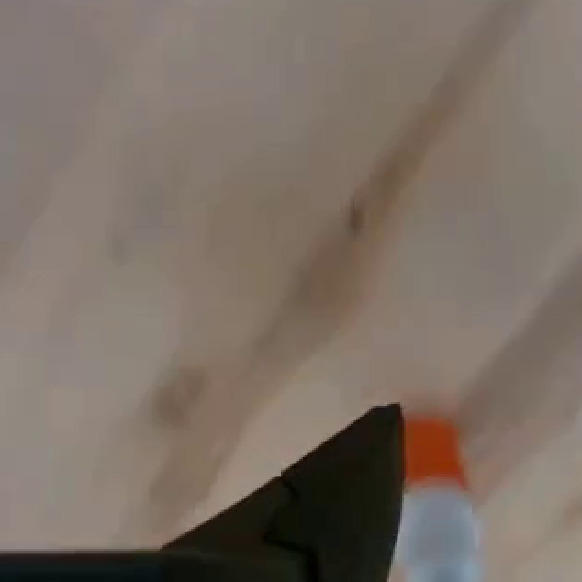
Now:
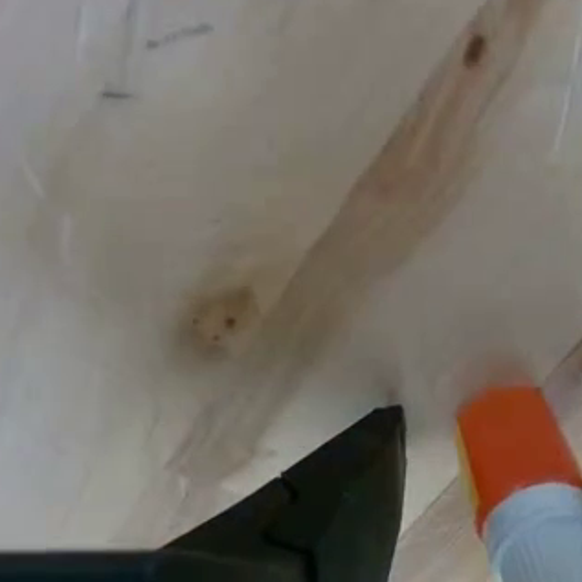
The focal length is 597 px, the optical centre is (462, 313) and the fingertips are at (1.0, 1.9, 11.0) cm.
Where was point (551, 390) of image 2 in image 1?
[460, 418]
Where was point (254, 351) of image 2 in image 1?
[208, 417]
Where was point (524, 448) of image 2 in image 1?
[433, 469]
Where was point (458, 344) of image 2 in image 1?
[377, 388]
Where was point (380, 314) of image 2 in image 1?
[310, 375]
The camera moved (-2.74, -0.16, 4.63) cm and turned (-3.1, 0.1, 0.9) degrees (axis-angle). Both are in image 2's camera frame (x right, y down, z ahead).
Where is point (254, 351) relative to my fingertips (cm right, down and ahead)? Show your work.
Match in image 1: (208, 417)
Lens distortion: small
Without the rotation = (208, 417) rotated by (3.1, -0.1, -0.9) degrees = (210, 388)
Disparity in x = 210 - 254 = -44 px
Pixels from centre = 210 - 462 = -252 px
Depth = (focal length × move right - pixels from centre × move ahead) / disparity = (597 × (-2.74) - (-252) × 4.63) / (-44) = (-1635.78 - (-1166.76)) / (-44) = -469.02 / (-44) = 10.7 cm
Right of the camera = (x - centre x) × depth / focal length = (254 - 462) × 10.7 / 597 = -3.7 cm
Down from the camera = (y - centre y) × depth / focal length = (351 - 313) × 10.7 / 597 = 0.7 cm
Offset = (right, down, depth) - fingertips = (-3.7, 0.7, 10.7) - (1.0, 1.9, 11.0) = (-4.7, -1.2, -0.3) cm
Between the fingers? maybe
